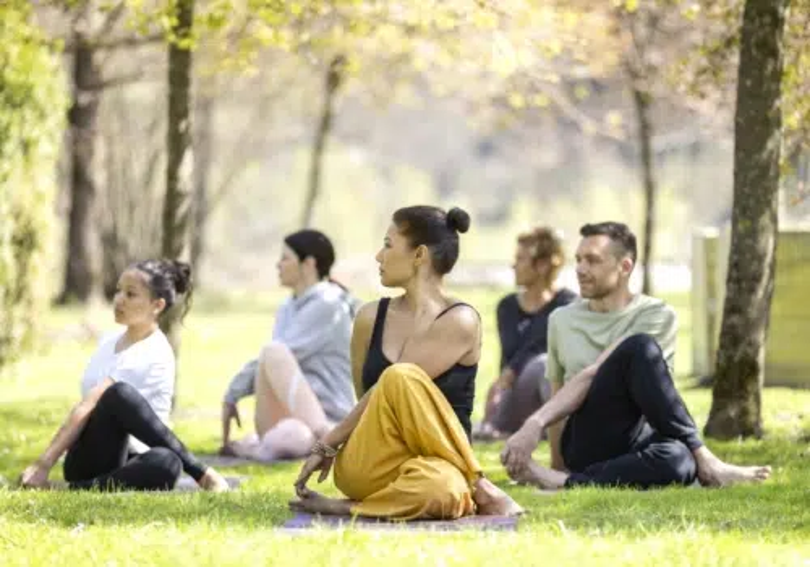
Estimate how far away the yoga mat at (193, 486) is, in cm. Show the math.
Edges: (175, 483), (242, 483)
Physical size ~ 36.8 cm
Apparent size = 242 - 175 = 67 px
Focal length ~ 3230 px
Distance from the camera = focal length * physical size / apparent size = 3230 * 36.8 / 67 = 1774.1 cm
